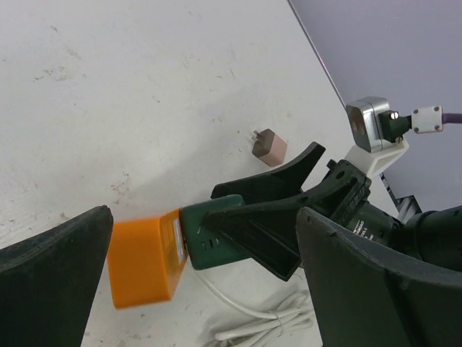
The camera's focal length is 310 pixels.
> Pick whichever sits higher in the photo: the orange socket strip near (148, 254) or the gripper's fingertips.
The gripper's fingertips are higher in the photo.
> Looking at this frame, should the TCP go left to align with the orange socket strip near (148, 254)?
Yes.
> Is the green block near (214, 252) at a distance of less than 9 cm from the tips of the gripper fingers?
No.
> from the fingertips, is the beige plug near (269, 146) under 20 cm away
No.
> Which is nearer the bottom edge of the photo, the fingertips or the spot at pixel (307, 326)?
The spot at pixel (307, 326) is nearer the bottom of the photo than the fingertips.
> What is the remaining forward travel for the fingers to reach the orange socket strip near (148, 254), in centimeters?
It's 0.7 cm.
